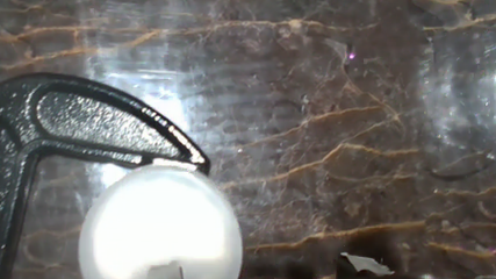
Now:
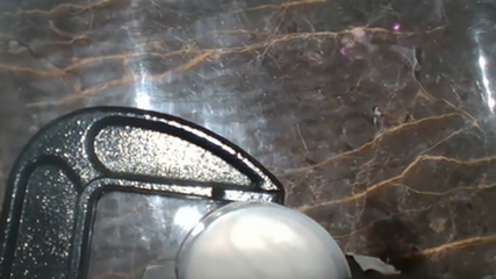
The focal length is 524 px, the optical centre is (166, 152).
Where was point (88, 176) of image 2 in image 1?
[28, 136]
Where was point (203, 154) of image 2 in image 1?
[138, 124]
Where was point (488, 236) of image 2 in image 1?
[398, 224]
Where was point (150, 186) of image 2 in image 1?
[85, 150]
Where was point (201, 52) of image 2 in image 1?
[148, 31]
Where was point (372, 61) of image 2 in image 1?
[305, 52]
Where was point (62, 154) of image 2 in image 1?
[5, 114]
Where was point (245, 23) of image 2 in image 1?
[191, 7]
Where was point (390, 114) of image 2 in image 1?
[317, 103]
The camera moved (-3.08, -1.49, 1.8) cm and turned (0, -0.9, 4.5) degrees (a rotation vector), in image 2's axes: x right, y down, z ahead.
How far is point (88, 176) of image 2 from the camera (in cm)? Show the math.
In image 1: (28, 136)
Lens distortion: small
With the camera's turn undone = (28, 136) rotated by (0, 0.9, -4.5) degrees = (36, 147)
Disparity in x = 36 − 88 = -52 px
Pixels from centre = 36 − 166 = -130 px
Depth = (focal length × move right − pixels from centre × move ahead) ÷ disparity = (524 × (-3.08) − (-130) × 1.8) ÷ (-52) = (-1613.92 − (-234)) ÷ (-52) = -1379.92 ÷ (-52) = 26.5 cm
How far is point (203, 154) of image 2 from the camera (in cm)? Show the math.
In image 1: (138, 124)
Lens distortion: small
With the camera's turn undone = (138, 124) rotated by (0, 0.9, -4.5) degrees = (144, 126)
Disparity in x = 144 − 203 = -59 px
Pixels from centre = 144 − 166 = -22 px
Depth = (focal length × move right − pixels from centre × move ahead) ÷ disparity = (524 × (-3.08) − (-22) × 1.8) ÷ (-59) = (-1613.92 − (-39.6)) ÷ (-59) = -1574.32 ÷ (-59) = 26.7 cm
